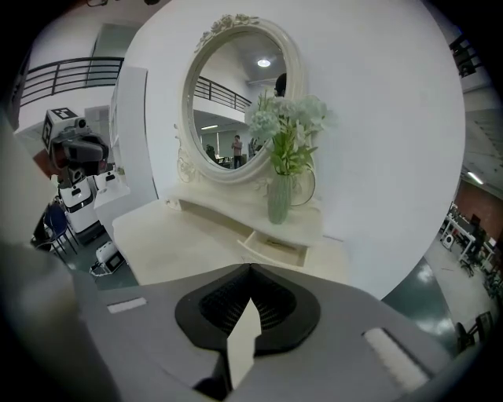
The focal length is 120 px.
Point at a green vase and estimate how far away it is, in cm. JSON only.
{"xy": [280, 188], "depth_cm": 25.4}
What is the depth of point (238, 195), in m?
0.447
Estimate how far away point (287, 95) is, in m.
0.237
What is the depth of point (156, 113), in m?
0.563
